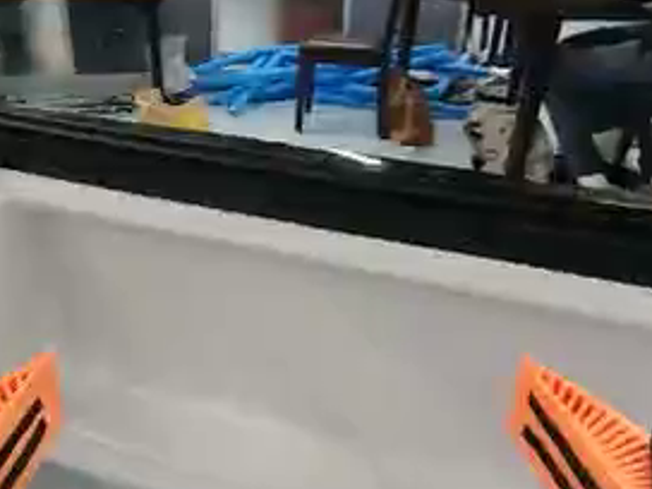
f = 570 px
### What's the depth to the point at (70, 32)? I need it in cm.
303.8

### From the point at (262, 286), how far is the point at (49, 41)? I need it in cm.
331.0

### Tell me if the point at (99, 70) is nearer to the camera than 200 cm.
no

